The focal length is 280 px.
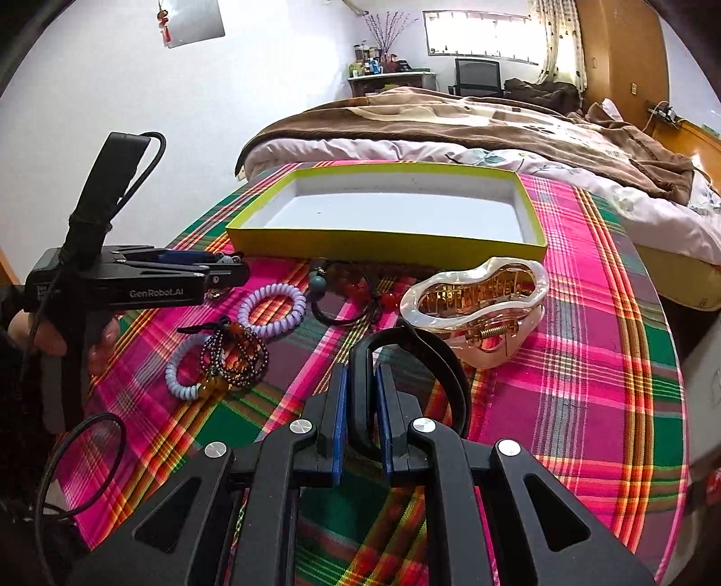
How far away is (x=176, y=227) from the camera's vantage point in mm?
1195

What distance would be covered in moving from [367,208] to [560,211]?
22.6cm

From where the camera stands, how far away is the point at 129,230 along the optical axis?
0.947 meters

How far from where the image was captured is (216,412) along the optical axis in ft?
0.481

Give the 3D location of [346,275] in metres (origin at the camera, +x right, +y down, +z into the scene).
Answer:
(-0.009, -0.020, 0.208)

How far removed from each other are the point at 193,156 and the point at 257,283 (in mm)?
1420

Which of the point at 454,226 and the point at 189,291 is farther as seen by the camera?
the point at 454,226

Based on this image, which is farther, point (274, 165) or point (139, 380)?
point (274, 165)

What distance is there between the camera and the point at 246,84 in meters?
1.204

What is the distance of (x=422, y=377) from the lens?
5.80 inches

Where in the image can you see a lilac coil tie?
(273, 304)

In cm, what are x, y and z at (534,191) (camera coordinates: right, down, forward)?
(22.5, -14.3, 28.2)

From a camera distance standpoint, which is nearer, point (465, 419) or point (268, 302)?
point (465, 419)

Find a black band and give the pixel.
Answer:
(433, 356)

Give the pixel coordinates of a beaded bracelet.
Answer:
(232, 354)

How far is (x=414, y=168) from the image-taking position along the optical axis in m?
0.291

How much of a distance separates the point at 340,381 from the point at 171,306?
11.1 centimetres

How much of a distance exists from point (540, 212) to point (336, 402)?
0.967 feet

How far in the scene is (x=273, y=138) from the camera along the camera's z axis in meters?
0.754

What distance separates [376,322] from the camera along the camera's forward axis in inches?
7.06
